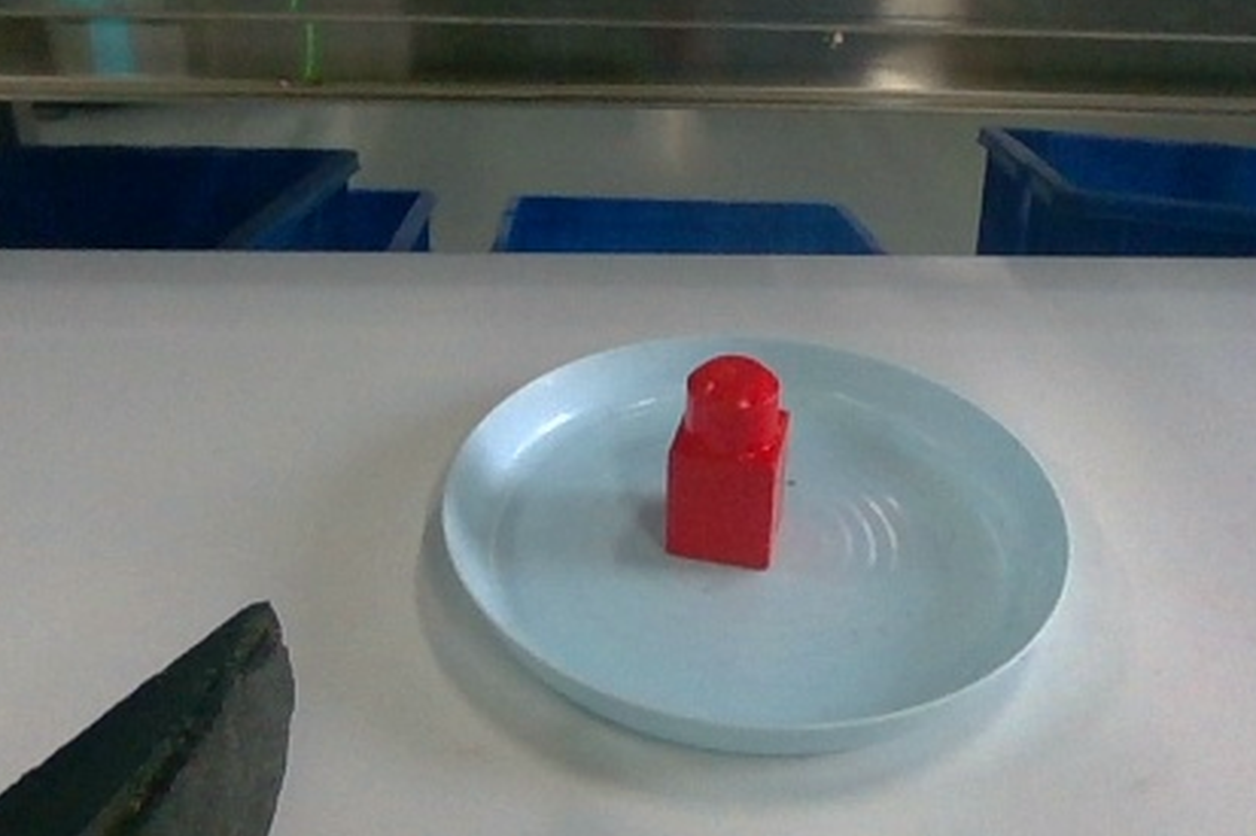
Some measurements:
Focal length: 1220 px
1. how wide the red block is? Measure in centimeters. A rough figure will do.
3 centimetres
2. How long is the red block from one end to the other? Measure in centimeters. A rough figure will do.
6 centimetres
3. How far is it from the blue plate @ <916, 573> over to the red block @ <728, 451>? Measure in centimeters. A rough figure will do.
7 centimetres
